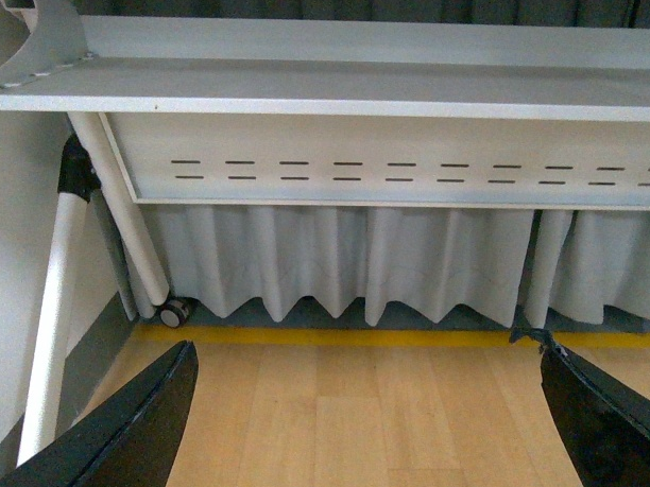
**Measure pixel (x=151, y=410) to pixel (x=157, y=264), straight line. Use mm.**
Around 830 mm.

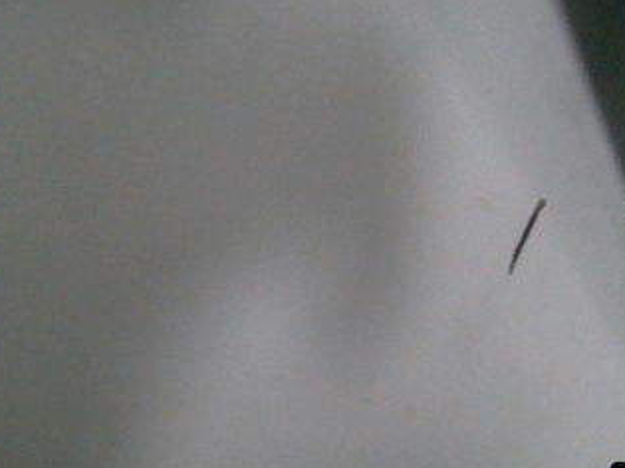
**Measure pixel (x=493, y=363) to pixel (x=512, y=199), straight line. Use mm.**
Around 42 mm.

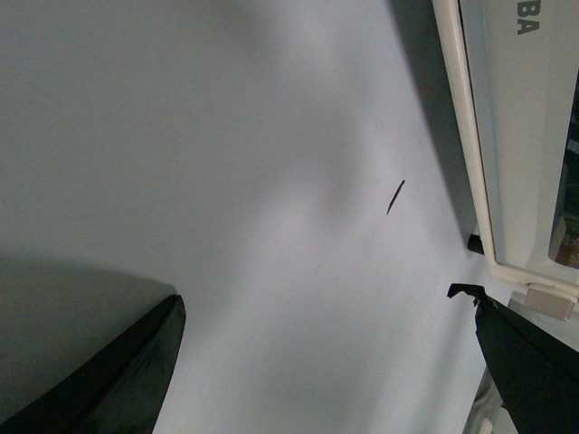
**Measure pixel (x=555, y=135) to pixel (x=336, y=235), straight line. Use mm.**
Around 99 mm.

